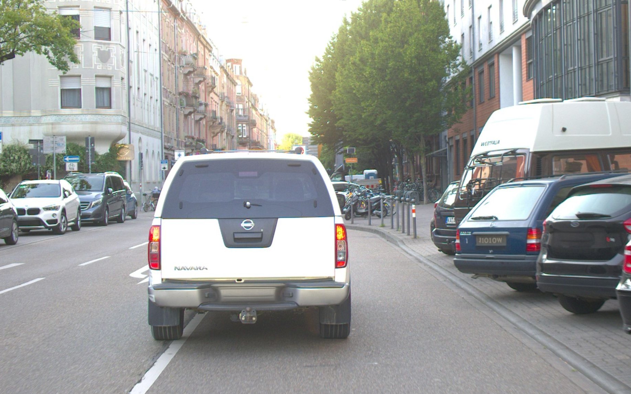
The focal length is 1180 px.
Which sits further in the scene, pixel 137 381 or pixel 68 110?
pixel 68 110

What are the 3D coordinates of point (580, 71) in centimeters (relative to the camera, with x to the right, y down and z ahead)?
(814, -383, 3634)

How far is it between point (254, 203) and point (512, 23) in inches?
1856

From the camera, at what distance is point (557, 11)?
128ft

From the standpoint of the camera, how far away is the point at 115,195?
4092 cm

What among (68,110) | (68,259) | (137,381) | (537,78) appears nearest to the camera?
(137,381)

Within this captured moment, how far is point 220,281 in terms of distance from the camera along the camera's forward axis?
32.3ft

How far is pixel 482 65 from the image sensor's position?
2516 inches

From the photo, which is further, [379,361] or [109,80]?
[109,80]

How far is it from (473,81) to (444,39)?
40.2 ft

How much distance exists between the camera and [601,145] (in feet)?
56.1

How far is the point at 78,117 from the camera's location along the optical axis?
206 ft

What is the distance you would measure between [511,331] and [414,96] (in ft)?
151

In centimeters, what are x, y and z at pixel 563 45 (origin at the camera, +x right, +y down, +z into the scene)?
(794, -481, 3775)

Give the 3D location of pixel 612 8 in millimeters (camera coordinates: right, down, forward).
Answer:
(8424, -5301, 33457)

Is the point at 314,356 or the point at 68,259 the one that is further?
the point at 68,259

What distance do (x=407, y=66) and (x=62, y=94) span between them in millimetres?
19115

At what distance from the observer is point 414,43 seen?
2256 inches

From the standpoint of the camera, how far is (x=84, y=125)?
206 feet

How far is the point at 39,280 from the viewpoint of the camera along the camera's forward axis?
17.8m

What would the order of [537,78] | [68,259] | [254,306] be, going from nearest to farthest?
[254,306], [68,259], [537,78]

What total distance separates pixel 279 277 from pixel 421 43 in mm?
47537

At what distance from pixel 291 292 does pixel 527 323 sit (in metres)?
3.37
